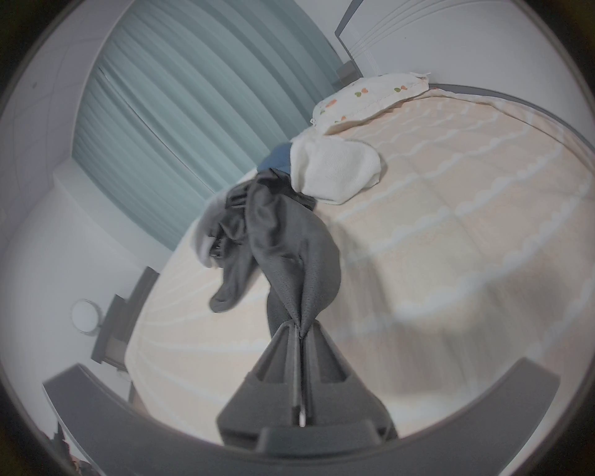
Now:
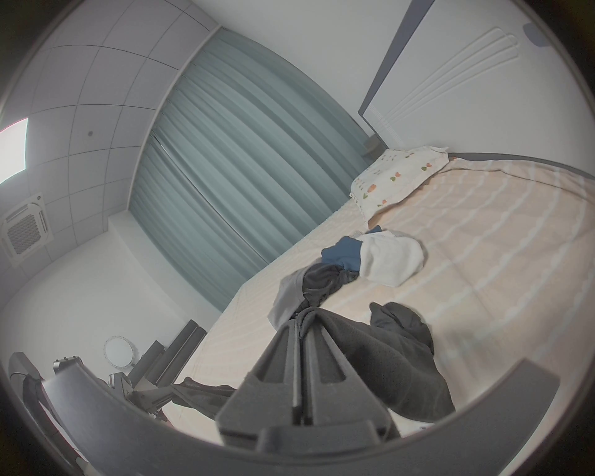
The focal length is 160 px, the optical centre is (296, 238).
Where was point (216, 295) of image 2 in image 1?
[170, 237]
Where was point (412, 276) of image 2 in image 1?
[363, 191]
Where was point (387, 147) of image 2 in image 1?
[361, 75]
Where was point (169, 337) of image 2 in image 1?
[129, 288]
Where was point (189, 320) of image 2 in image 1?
[145, 268]
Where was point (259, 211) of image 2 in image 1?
[209, 139]
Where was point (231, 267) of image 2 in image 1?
[182, 205]
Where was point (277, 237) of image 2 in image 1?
[229, 169]
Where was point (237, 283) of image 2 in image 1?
[190, 222]
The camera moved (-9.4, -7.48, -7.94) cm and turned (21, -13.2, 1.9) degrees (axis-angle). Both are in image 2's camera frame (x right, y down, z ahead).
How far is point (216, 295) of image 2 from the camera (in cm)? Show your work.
Match in image 1: (170, 237)
Lens distortion: too large to triangulate
Depth ≈ 247.3 cm
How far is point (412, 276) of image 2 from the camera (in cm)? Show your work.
Match in image 1: (363, 191)
Lens distortion: too large to triangulate
Depth ≈ 29.3 cm
